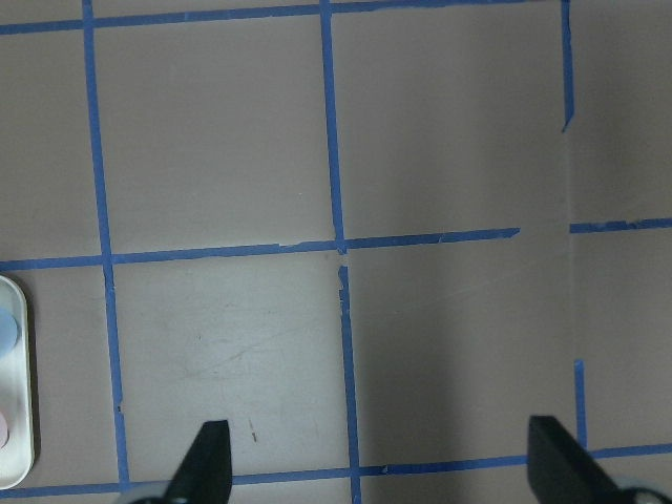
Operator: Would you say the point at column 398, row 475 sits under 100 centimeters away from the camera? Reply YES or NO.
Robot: YES
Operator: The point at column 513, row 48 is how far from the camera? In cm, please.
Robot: Around 49.9 centimeters
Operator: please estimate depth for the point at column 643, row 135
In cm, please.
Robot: Around 50.4 centimeters
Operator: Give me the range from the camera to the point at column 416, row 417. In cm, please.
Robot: Around 51.3 centimeters
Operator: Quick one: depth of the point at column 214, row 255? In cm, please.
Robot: Around 50.4 centimeters
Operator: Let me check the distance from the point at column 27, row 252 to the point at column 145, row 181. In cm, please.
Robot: Around 14.3 centimeters
